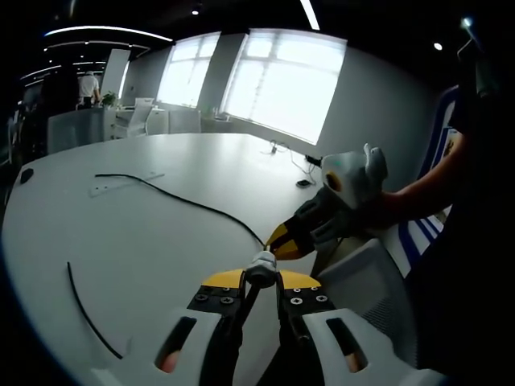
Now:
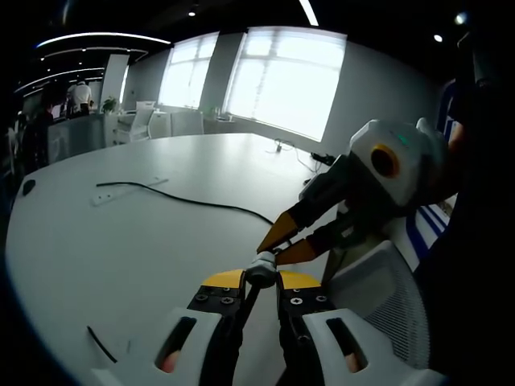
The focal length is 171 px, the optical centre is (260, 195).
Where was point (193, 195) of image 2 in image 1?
[187, 191]
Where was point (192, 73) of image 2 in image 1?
[192, 72]
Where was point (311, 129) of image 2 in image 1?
[306, 132]
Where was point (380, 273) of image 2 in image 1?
[367, 271]
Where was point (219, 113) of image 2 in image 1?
[216, 113]
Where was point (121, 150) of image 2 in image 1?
[118, 145]
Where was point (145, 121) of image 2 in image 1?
[143, 117]
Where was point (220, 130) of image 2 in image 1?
[217, 130]
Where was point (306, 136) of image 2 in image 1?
[301, 138]
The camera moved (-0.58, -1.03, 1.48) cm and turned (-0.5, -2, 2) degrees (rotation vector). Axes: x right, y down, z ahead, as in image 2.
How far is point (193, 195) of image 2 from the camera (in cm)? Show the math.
Same point in image 1: (187, 191)
Lens distortion: small
Without the rotation = (187, 191) rotated by (0.5, 2, -2) degrees = (194, 192)
Shift in y = 192 - 195 = -3 px, too small to triangulate
Estimated depth ≈ 51.2 cm
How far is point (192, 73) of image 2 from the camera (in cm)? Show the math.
Same point in image 1: (192, 72)
Lens distortion: too large to triangulate
Estimated depth ≈ 306.4 cm
